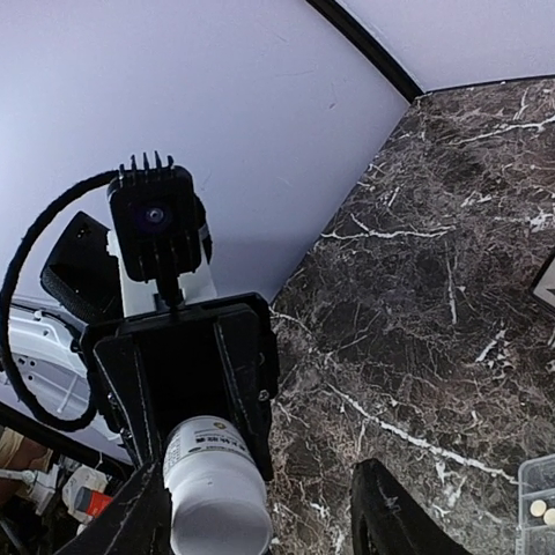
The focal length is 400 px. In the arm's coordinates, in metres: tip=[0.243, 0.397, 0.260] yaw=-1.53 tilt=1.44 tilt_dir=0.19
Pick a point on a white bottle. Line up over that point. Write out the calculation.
White bottle: pixel (215, 482)
Where the gripper would land: (520, 542)
Error right in the picture ~ -0.013 m
Error up in the picture ~ 0.002 m
Picture right, in the arm's axes = (cos(yaw), sin(yaw)) = (cos(-1.53), sin(-1.53)) = (0.041, -0.999)
Picture up, in the arm's axes = (-sin(yaw), cos(yaw)) = (0.999, 0.041)
Move = error right * picture right + error up * picture up = -0.013 * (0.041, -0.999) + 0.002 * (0.999, 0.041) = (0.001, 0.013) m
Target = tip + move = (0.243, 0.397) + (0.001, 0.013) = (0.244, 0.410) m
Distance to move = sqrt(0.001**2 + 0.013**2) = 0.013 m
Lined up already (within 0.02 m)? 0.013 < 0.02, so yes
